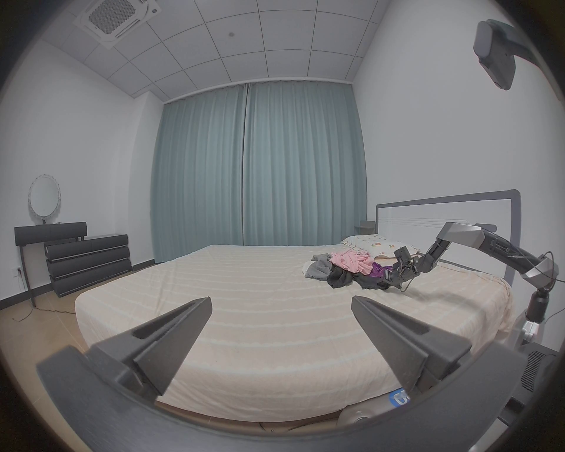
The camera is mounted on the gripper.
Let me check the distance from the surface at (239, 110) to the surface at (317, 316). Measure in meters. Round it. Digits only.
2.59
Let me check the distance from the surface at (259, 329) to the surface at (410, 202). Measure in meters. Round it. Digits only.
1.45
Let me check the distance from the surface at (162, 224) to the surface at (333, 350). Measure in meters. Round it. Digits only.
2.68
The surface at (259, 329) — depth, in meters? Round it. Digits only.
0.39
Looking at this photo, what's the depth of the surface at (239, 110), in meters? Round it. Digits only.
1.89
depth of the surface at (333, 350)
Measure in meters. Round it. Digits only.
0.30
For the surface at (317, 316) and the surface at (410, 202), which is farther from the camera?
surface at (410, 202)
